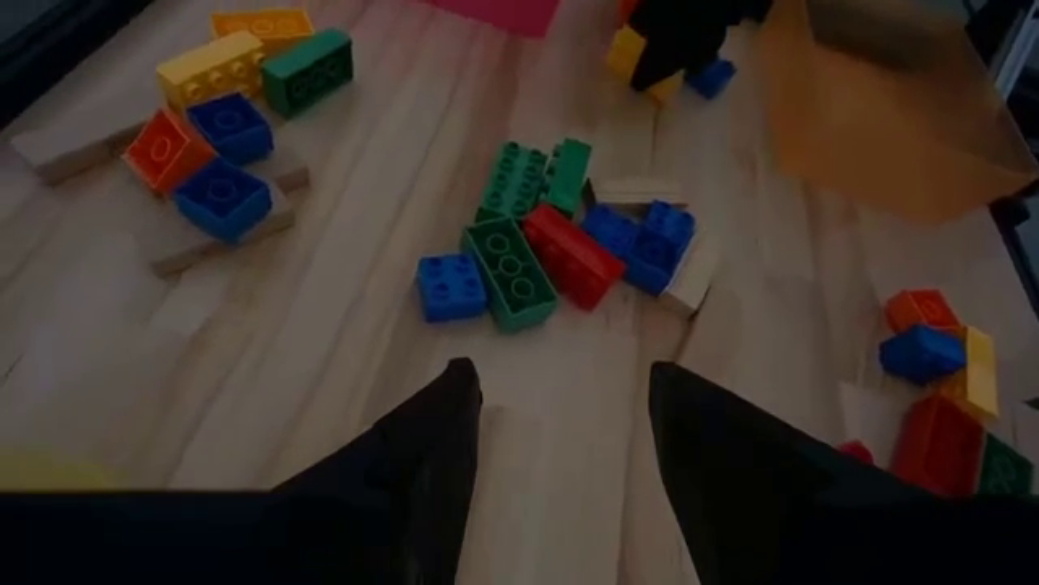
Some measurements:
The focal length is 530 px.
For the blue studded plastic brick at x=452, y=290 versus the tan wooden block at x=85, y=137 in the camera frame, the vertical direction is down.
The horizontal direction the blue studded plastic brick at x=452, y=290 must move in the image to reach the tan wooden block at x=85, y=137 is left.
